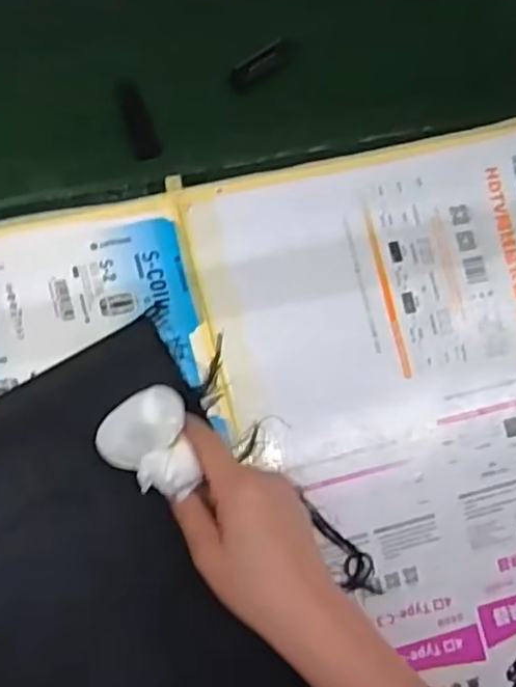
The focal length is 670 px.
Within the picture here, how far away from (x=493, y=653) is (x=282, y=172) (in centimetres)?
35.5

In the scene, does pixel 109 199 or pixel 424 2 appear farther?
pixel 424 2

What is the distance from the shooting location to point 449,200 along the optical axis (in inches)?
20.38

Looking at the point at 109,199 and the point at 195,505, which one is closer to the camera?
the point at 195,505

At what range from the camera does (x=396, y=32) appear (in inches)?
22.14

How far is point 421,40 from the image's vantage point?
22.21 inches

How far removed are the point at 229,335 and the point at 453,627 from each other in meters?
0.246

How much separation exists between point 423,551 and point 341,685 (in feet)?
0.460

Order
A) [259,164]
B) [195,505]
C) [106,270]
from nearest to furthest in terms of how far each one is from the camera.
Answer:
[195,505], [106,270], [259,164]

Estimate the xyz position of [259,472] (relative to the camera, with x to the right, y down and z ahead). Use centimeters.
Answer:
(-0.1, 7.3, 36.7)

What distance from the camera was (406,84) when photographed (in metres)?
0.546

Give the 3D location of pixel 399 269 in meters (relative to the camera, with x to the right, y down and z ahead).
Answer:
(0.092, -0.046, 0.498)

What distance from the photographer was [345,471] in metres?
0.457

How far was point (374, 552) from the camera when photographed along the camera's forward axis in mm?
446

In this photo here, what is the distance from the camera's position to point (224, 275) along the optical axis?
46.0cm

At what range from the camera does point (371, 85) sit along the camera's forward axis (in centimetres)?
54.0

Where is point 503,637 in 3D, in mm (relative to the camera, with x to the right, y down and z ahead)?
(162, 202, 459)

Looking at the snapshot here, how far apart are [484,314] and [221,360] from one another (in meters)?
0.194

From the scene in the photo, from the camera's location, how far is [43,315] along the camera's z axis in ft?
1.372

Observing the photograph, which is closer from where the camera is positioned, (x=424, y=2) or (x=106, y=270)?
(x=106, y=270)

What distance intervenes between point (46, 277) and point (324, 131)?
0.226 meters

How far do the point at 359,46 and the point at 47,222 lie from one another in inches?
10.76

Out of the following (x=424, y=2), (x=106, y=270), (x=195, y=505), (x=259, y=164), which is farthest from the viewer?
(x=424, y=2)
